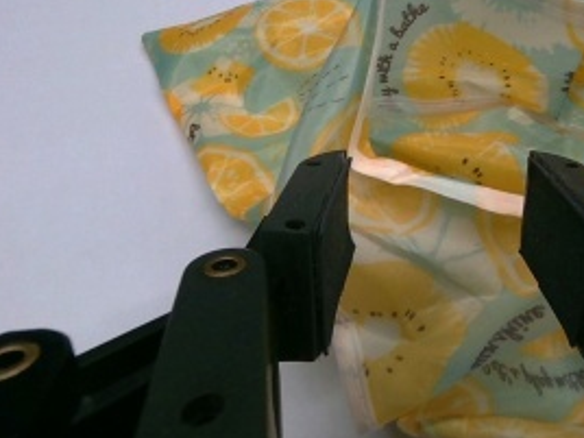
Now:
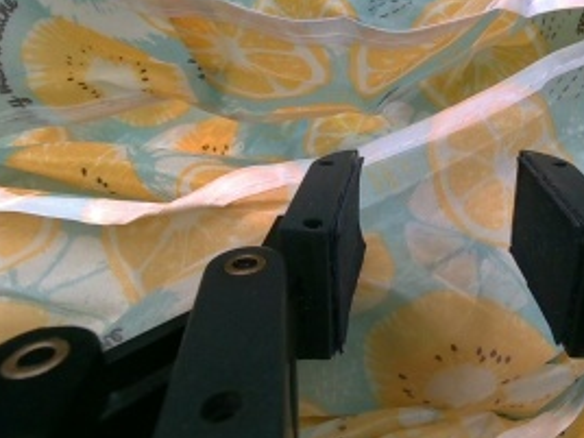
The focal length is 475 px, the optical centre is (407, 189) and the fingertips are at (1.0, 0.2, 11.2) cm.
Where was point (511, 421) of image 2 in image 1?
out of view
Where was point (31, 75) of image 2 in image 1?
[408, 69]
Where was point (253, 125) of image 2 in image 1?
[573, 142]
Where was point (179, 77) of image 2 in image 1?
[540, 87]
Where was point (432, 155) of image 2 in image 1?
out of view
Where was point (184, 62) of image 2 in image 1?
[561, 73]
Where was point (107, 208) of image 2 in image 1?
[492, 196]
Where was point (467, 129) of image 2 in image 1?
out of view
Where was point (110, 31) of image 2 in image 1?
[513, 39]
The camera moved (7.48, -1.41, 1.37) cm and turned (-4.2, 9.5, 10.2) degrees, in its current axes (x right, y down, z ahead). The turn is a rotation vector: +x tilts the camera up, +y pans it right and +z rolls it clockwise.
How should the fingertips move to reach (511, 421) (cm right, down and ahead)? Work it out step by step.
In image 1: out of view, so can't triangulate
Depth: about 12.0 cm
Right of the camera = (x - centre x) * depth / focal length = (511 - 407) * 12.0 / 475 = 2.6 cm
Down from the camera = (y - centre y) * depth / focal length = (421 - 189) * 12.0 / 475 = 5.9 cm
Offset = (right, down, depth) - fingertips = (2.6, 5.9, 12.0) - (1.0, 0.2, 11.2) = (1.6, 5.7, 0.8) cm
Is that point where the fingertips would close? no
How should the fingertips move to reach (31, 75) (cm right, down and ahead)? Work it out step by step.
In image 1: (408, 69)
Lens distortion: small
Without the rotation = (408, 69) rotated by (4.2, -9.5, -10.2) degrees = (303, 38)
Shift in x = 303 - 31 = 272 px
Pixels from centre = 303 - 407 = -104 px
Depth = (focal length * move right - pixels from centre * move ahead) / shift = (475 * 7.48 - (-104) * 1.37) / 272 = (3553 - (-142.48)) / 272 = 3695.48 / 272 = 13.6 cm
Right of the camera = (x - centre x) * depth / focal length = (31 - 407) * 13.6 / 475 = -10.8 cm
Down from the camera = (y - centre y) * depth / focal length = (75 - 189) * 13.6 / 475 = -3.3 cm
Offset = (right, down, depth) - fingertips = (-10.8, -3.3, 13.6) - (1.0, 0.2, 11.2) = (-11.8, -3.5, 2.4) cm
Is that point where the fingertips would close? no
